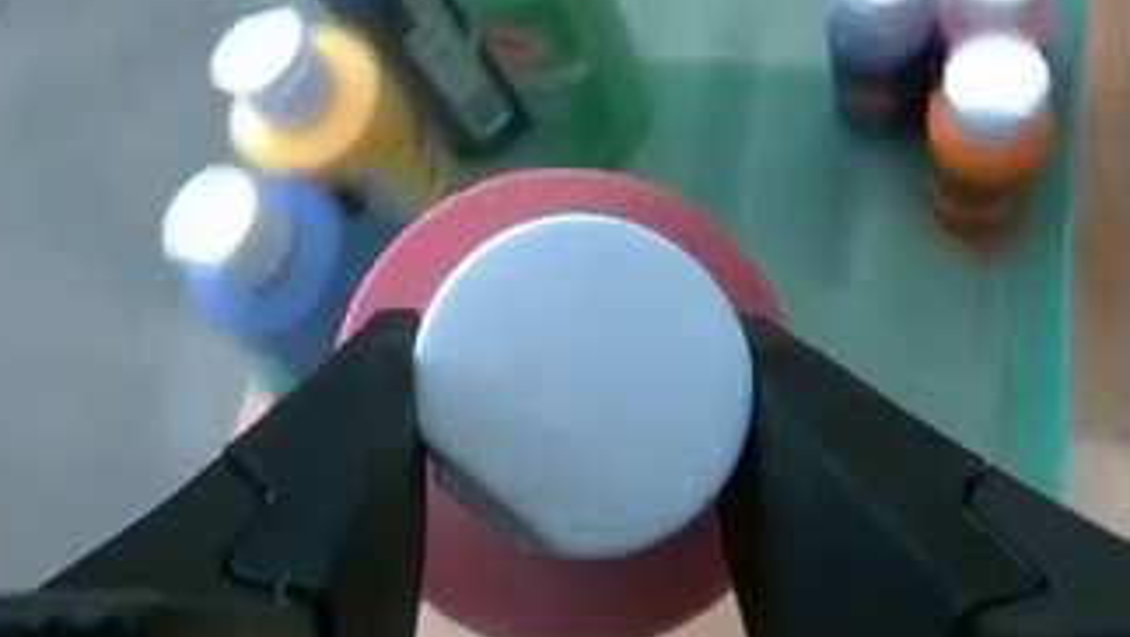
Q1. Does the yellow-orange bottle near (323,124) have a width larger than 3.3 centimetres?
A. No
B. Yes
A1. B.

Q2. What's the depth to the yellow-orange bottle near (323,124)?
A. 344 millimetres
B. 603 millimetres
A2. A.

